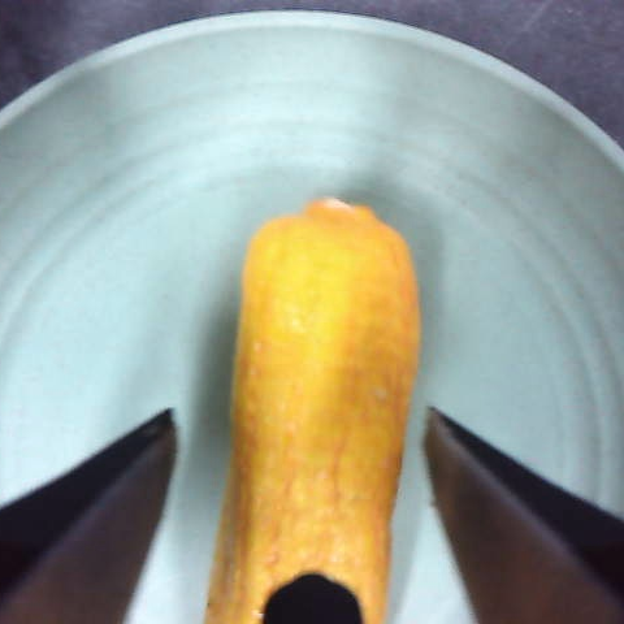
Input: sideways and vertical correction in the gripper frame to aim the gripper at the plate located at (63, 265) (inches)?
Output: Go 2.4 in to the left and 1.2 in up.
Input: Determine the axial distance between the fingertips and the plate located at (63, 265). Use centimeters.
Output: It's 2.7 cm.
